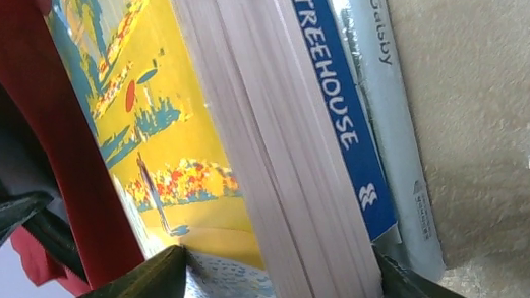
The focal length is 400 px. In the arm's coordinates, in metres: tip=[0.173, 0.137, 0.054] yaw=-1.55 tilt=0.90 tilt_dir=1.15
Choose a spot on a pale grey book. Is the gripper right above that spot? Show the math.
Pale grey book: pixel (390, 78)
Where the gripper would land: (271, 254)
Error right in the picture ~ 0.017 m
Error up in the picture ~ 0.062 m
Picture right, in the arm's axes = (cos(yaw), sin(yaw)) = (cos(-1.55), sin(-1.55)) = (0.021, -1.000)
Picture up, in the arm's axes = (-sin(yaw), cos(yaw)) = (1.000, 0.021)
Move = error right * picture right + error up * picture up = 0.017 * (0.021, -1.000) + 0.062 * (1.000, 0.021) = (0.062, -0.016) m
Goal = tip + move = (0.173, 0.137) + (0.062, -0.016) = (0.235, 0.121) m
Length of the move = sqrt(0.062**2 + (-0.016)**2) = 0.064 m
Lined up (within 0.02 m)? 0.064 >= 0.02, so no
